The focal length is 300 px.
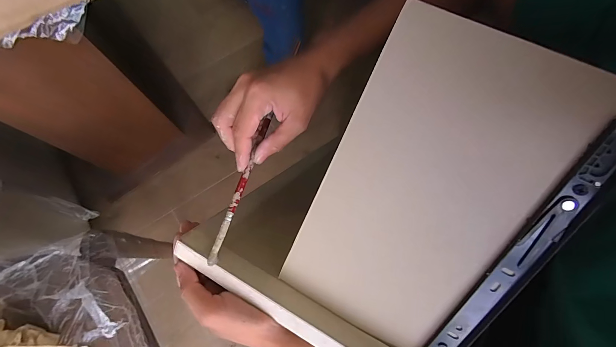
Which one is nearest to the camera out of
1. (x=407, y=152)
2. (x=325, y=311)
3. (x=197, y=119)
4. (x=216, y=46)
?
(x=407, y=152)

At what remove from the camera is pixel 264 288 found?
0.286m

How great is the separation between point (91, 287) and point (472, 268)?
0.478 meters

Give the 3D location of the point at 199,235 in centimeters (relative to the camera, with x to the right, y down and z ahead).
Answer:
(-11.4, 6.6, 31.4)

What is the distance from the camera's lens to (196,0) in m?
0.990

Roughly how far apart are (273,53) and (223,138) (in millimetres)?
613

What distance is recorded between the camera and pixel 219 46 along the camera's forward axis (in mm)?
1098

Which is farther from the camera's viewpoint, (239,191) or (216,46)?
(216,46)

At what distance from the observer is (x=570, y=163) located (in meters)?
0.198

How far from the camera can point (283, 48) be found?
80.9cm

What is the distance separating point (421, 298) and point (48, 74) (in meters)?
0.752

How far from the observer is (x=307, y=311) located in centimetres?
28.2

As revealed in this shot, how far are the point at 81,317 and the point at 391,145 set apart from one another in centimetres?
46.5

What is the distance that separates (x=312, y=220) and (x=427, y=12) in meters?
0.194

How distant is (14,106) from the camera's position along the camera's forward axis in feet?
1.862

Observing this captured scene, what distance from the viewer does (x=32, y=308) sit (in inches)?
15.85

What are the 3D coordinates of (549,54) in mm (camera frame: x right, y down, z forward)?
(152, -75, 187)

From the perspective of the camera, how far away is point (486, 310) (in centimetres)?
23.9

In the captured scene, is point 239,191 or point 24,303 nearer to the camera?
point 239,191

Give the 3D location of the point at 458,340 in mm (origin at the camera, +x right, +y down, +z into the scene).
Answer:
(129, 143, 255)

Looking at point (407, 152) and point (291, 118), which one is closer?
point (407, 152)

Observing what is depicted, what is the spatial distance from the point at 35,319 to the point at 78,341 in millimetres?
66

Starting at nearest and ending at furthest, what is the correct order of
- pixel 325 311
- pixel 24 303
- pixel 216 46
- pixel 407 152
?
pixel 407 152
pixel 325 311
pixel 24 303
pixel 216 46
